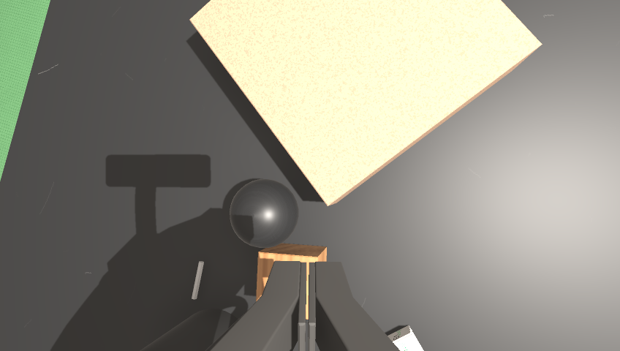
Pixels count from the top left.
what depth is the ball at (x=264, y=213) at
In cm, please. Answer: 25.9 centimetres
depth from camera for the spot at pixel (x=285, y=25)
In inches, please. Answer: 10.3 inches
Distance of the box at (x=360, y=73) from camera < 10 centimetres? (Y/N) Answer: N
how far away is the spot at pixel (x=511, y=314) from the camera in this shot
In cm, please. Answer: 27.3 centimetres
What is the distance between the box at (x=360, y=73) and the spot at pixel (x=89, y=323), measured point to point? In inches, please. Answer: 14.1 inches
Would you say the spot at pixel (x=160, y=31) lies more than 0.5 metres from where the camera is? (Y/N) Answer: N
